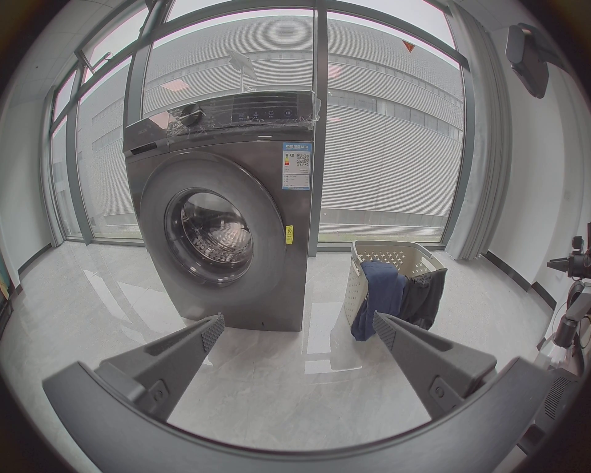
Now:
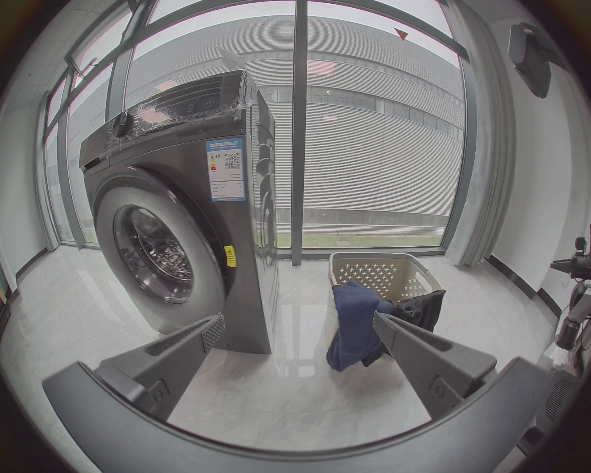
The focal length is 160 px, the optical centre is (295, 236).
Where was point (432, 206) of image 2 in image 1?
[432, 205]
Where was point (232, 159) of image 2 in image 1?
[303, 158]
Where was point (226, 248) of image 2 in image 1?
[287, 227]
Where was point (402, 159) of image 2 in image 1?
[406, 162]
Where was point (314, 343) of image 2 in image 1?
[336, 321]
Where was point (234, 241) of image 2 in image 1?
[294, 222]
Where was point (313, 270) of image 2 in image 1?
[328, 261]
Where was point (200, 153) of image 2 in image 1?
[276, 151]
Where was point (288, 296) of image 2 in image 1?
[308, 283]
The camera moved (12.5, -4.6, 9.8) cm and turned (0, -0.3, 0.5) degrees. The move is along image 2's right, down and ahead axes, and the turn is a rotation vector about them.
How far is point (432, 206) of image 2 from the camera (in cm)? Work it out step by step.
Same point in image 1: (432, 205)
Lens distortion: too large to triangulate
Estimated depth ≈ 111.2 cm
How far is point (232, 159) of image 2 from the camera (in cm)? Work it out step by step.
Same point in image 1: (303, 158)
Lens distortion: too large to triangulate
Estimated depth ≈ 24.6 cm
